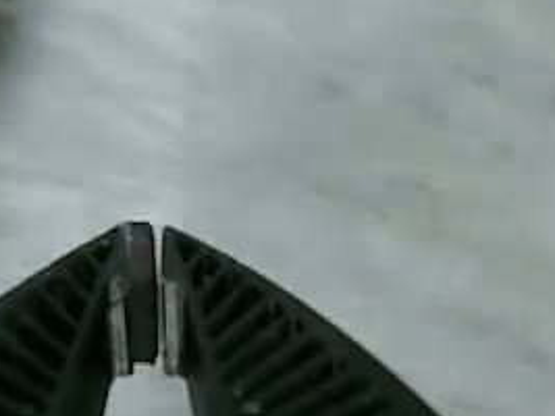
range to pixel (x=254, y=340)	10.7 cm
Euclidean pixel (x=50, y=329)–pixel (x=423, y=177)	10.5 cm
distance pixel (x=169, y=294) to pixel (x=308, y=188)	7.6 cm
depth of pixel (x=423, y=177)	19.7 cm
range to pixel (x=169, y=294)	12.0 cm
closer: pixel (x=470, y=313) or pixel (x=50, y=329)	pixel (x=50, y=329)
distance camera to pixel (x=429, y=144)	19.6 cm
